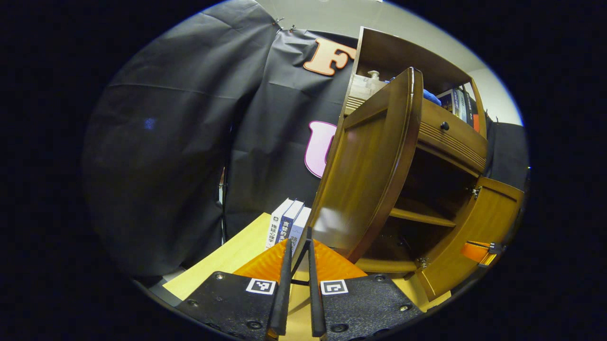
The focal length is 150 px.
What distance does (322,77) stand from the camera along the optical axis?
618 mm

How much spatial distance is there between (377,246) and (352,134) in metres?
0.68

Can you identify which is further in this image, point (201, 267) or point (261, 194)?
point (261, 194)

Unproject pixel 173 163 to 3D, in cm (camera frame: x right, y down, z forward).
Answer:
(-37.0, -3.0, 31.6)

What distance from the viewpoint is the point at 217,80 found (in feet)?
1.11

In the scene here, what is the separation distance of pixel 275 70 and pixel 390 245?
1.17 metres

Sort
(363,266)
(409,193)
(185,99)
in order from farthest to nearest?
1. (409,193)
2. (363,266)
3. (185,99)

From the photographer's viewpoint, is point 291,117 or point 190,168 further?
point 291,117

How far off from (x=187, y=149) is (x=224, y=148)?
184 millimetres

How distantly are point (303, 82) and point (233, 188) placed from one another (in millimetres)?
657

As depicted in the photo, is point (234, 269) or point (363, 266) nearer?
point (234, 269)

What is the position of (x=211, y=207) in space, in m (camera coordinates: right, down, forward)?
(-0.418, 0.180, 0.586)

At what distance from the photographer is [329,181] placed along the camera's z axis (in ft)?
1.16

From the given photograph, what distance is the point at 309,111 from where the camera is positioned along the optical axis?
2.147 ft

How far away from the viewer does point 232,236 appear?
2.345ft

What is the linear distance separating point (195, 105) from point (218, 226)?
65.3 cm

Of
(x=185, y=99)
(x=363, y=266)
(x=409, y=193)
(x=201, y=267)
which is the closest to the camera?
(x=185, y=99)

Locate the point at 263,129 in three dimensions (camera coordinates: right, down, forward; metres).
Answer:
(-0.167, -0.209, 0.604)

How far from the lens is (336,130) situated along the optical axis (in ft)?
1.16

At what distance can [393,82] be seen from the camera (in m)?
0.11

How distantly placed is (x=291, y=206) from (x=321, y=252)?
400 mm

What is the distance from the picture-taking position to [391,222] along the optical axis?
2.391ft

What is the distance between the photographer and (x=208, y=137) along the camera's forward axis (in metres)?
0.41
